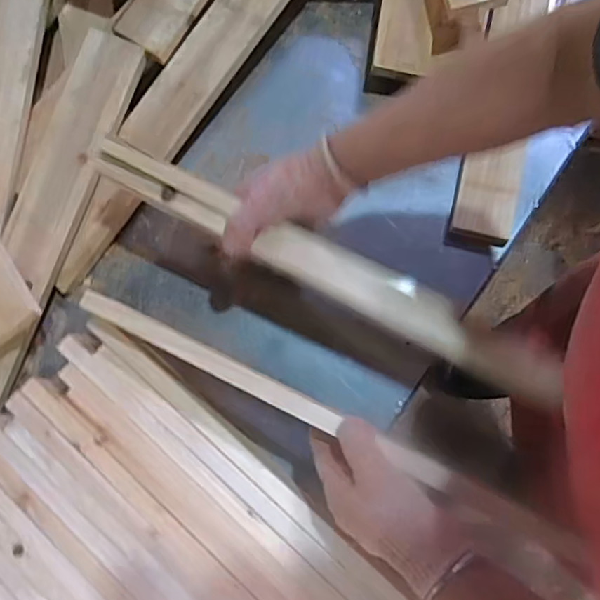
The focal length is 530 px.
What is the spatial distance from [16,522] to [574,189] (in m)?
1.473

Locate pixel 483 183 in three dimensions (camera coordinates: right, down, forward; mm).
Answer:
(221, -140, 641)

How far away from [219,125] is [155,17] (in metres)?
0.143

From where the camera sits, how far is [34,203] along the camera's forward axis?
0.620 meters

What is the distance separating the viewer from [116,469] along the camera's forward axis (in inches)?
20.82

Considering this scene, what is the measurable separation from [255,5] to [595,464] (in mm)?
629

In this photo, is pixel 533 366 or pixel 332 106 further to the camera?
pixel 332 106

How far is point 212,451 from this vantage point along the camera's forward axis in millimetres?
527

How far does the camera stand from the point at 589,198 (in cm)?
144.3

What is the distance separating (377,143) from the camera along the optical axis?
46.7cm

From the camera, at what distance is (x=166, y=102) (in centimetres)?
66.4

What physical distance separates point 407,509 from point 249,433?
0.231m

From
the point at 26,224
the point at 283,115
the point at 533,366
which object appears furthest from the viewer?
the point at 283,115

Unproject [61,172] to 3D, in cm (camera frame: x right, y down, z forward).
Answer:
(-27.8, -14.9, 63.2)

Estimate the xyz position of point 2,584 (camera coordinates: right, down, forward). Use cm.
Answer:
(-28.7, 27.4, 51.4)

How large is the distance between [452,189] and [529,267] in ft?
2.936

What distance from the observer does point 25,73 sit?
0.634 metres

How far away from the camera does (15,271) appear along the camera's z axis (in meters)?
0.579

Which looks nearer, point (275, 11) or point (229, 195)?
point (229, 195)

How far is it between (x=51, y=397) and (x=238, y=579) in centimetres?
26.0

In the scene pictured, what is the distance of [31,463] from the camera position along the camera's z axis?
1.761ft

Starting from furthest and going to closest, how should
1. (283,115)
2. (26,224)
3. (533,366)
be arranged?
(283,115), (26,224), (533,366)

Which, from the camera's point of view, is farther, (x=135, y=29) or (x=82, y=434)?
(x=135, y=29)
